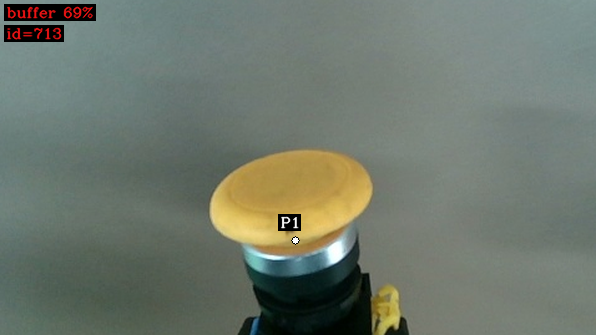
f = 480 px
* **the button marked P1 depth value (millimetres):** 108
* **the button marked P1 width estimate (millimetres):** 39
